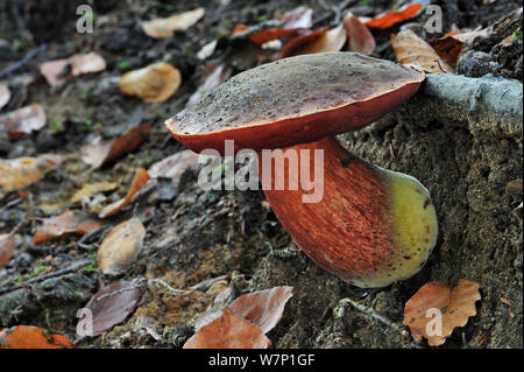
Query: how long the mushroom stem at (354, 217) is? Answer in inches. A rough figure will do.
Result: About 3 in, I think.
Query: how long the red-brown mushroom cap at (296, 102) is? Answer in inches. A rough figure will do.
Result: About 4 in, I think.
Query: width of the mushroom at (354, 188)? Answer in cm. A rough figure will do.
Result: Roughly 12 cm.
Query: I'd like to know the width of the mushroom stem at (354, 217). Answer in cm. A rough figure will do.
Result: Close to 5 cm.
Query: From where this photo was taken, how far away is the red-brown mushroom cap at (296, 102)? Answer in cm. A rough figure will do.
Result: The camera is 34 cm from the red-brown mushroom cap at (296, 102).
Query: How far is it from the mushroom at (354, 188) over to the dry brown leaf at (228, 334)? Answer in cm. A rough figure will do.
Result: I get 9 cm.
